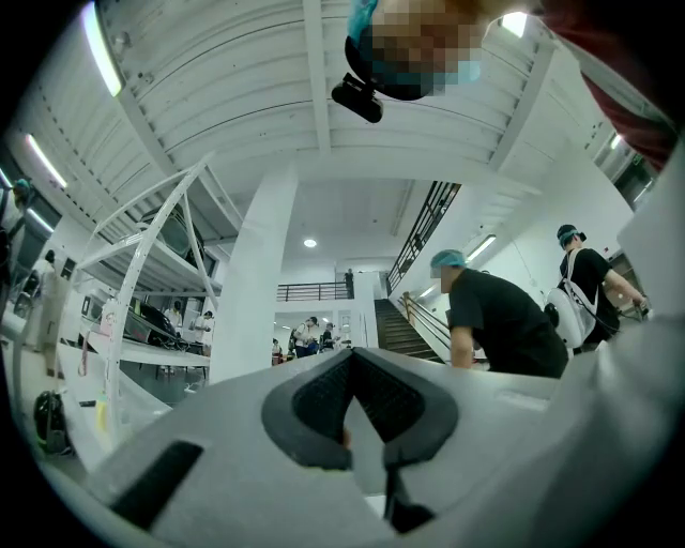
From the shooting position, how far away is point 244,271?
0.77 meters

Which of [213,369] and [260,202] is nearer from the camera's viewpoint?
[213,369]

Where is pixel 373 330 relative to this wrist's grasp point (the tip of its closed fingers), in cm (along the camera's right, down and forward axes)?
(48.1, 92.2, 253.6)

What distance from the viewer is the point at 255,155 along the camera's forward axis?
1.49 meters

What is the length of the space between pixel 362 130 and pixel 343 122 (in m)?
0.21

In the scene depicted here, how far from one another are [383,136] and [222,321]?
2.05m

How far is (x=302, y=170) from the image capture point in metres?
1.46

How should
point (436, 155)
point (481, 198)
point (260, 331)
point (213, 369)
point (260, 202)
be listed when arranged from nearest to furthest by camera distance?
point (213, 369) → point (260, 331) → point (260, 202) → point (436, 155) → point (481, 198)

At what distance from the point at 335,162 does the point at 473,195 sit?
210.7 cm

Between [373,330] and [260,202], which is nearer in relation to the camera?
[260,202]

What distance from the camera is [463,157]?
56.15 inches

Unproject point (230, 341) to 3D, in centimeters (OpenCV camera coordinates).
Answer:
(-51.6, 31.4, 61.5)

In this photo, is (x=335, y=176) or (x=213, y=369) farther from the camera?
(x=335, y=176)

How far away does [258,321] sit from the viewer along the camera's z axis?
75.7 cm

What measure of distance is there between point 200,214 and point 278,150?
112.9 centimetres

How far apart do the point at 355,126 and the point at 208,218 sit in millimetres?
1581

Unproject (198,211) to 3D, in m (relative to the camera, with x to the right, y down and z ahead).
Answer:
(-1.074, -0.456, 0.910)

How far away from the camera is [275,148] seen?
4.764 ft

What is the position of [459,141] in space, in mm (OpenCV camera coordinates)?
(1281, -1462, 1267)

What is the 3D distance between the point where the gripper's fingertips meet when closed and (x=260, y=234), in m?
0.97

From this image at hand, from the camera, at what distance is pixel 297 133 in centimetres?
132.8

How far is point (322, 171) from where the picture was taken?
1477 mm

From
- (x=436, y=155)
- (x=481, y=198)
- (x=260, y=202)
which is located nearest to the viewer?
(x=260, y=202)

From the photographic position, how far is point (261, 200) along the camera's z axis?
3.315 feet

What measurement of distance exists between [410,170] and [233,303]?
6.182 feet

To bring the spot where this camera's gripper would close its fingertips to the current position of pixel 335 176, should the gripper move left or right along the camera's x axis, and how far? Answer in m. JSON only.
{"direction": "left", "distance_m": 0.096}

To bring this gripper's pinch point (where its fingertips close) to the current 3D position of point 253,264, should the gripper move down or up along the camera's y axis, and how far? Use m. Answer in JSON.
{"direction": "up", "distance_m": 0.097}
